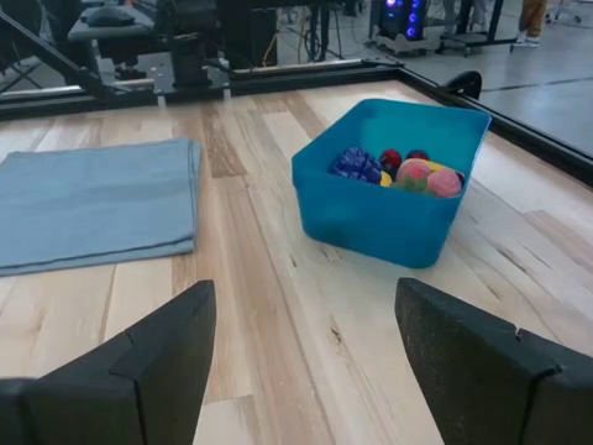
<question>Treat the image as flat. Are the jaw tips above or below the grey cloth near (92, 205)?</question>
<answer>below</answer>
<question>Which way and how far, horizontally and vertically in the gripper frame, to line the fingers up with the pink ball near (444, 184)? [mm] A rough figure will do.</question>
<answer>134 millimetres right and 29 millimetres down</answer>
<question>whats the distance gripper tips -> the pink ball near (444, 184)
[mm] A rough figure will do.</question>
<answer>262 millimetres</answer>
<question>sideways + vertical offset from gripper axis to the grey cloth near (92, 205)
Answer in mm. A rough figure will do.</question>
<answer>183 millimetres left and 65 millimetres down</answer>
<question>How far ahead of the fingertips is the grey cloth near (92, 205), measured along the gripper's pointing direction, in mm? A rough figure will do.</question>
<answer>275 millimetres</answer>
